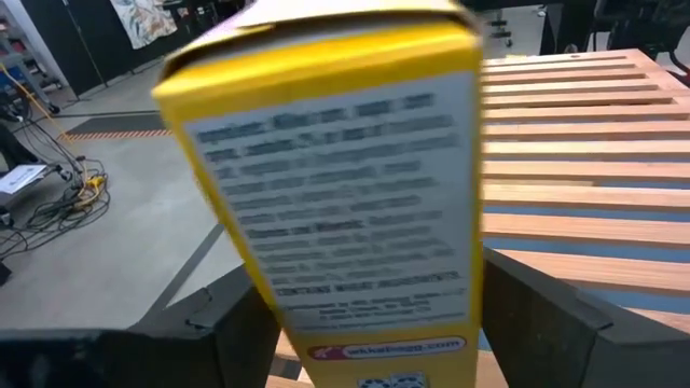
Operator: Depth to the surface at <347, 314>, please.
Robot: About 8.2 cm
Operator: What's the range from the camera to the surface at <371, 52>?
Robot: About 4.9 cm
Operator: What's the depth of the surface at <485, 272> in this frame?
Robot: About 9.2 cm
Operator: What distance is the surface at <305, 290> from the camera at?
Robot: About 7.7 cm
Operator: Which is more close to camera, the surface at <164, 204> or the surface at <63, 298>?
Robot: The surface at <63, 298>
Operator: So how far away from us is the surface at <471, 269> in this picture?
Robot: About 7.4 cm
